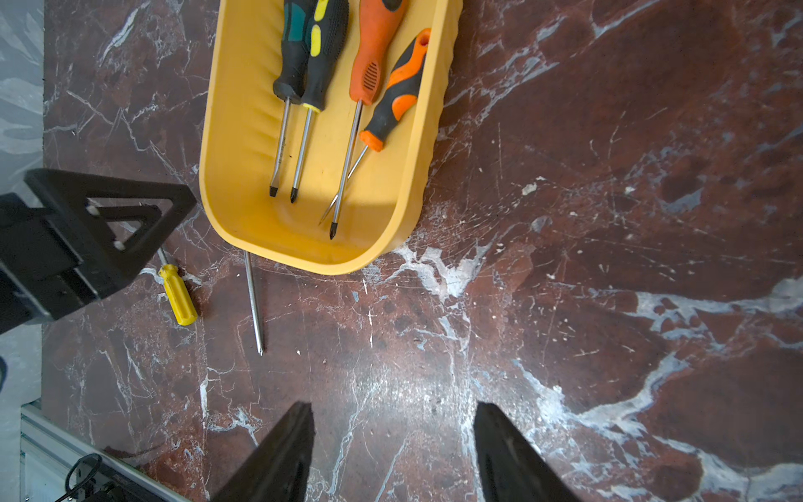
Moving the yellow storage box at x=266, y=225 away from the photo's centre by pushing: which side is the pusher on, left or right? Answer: right
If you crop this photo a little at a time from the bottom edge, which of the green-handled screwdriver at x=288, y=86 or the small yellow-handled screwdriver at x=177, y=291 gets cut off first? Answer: the small yellow-handled screwdriver
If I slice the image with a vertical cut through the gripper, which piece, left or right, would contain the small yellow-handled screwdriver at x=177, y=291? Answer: left
